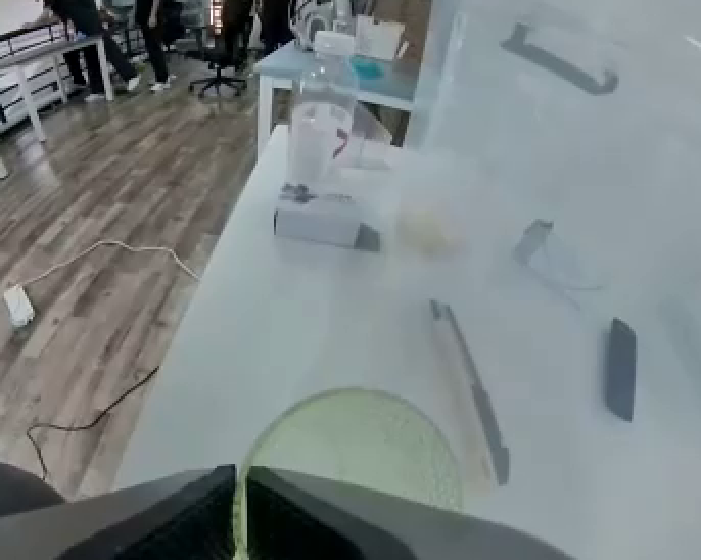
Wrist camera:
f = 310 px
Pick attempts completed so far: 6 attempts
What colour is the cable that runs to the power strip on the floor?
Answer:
White
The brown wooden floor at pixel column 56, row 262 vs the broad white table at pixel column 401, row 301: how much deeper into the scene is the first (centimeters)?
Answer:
approx. 73.1 centimetres
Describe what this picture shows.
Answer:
A hazy view from a gripper over a white table with a round greenish plate-like object, a small box, a bottle and a few dark items, with a wood-look floor and people in the background.
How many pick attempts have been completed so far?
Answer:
6 attempts
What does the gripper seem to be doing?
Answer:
It seems to be gripping the edge of a round, pale green plate-like object.
